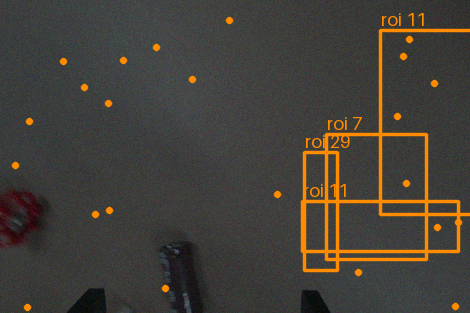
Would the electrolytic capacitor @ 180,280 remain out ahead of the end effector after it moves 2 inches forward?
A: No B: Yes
B

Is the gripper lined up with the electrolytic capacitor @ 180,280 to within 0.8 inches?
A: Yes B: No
B

